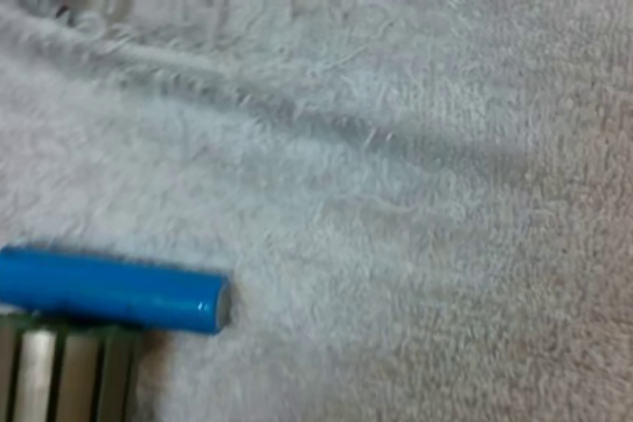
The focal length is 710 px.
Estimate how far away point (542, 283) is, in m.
0.212
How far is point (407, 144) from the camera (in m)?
0.212
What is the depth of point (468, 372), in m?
0.213
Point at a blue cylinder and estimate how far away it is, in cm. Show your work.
Pixel: (111, 291)
Endpoints: (109, 319), (118, 259)
Span in the image = sqrt((118 - 109)^2 + (319 - 259)^2) = 61 px
Physical span ≈ 1.8 cm
Distance from the camera = focal length * physical span / span in the image = 710 * 1.8 / 61 = 21.0 cm
